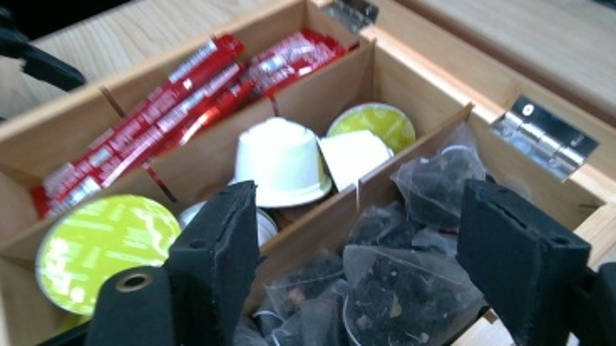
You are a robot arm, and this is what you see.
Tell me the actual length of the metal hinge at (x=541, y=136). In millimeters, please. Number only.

37

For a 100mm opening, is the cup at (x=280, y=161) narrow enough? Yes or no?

yes

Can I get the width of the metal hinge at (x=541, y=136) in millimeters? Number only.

21

